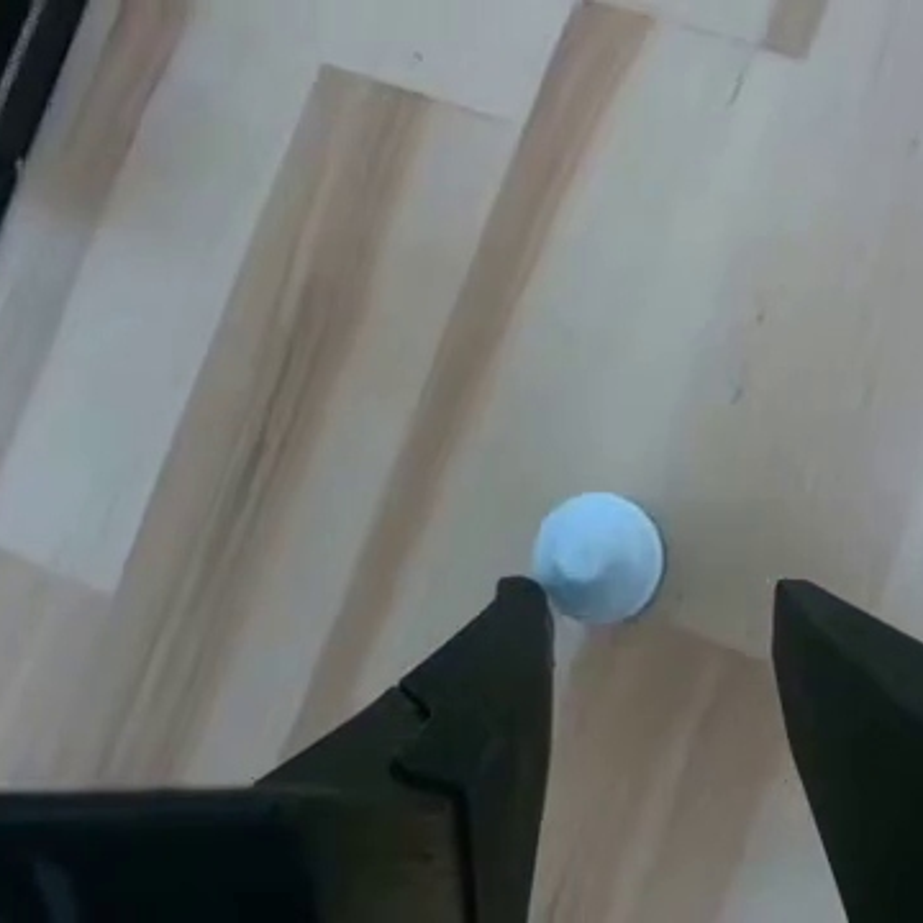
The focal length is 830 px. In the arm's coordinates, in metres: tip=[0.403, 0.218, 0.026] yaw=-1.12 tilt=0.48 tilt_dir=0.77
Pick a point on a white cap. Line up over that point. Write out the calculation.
White cap: at (596, 557)
Going straight down, the gripper lands at: (678, 594)
Offset right in the picture: about -0.011 m
Offset up in the picture: about 0.007 m
Picture right, in the arm's axes = (cos(yaw), sin(yaw)) = (cos(-1.12), sin(-1.12)) = (0.436, -0.900)
Picture up, in the arm's axes = (-sin(yaw), cos(yaw)) = (0.900, 0.436)
Move = offset right * picture right + offset up * picture up = -0.011 * (0.436, -0.900) + 0.007 * (0.900, 0.436) = (0.002, 0.013) m
Goal = tip + move = (0.403, 0.218) + (0.002, 0.013) = (0.405, 0.231) m
Length of the move = sqrt(0.002^2 + 0.013^2) = 0.013 m
Already lined up (within 0.02 m)? 0.013 < 0.02, so yes
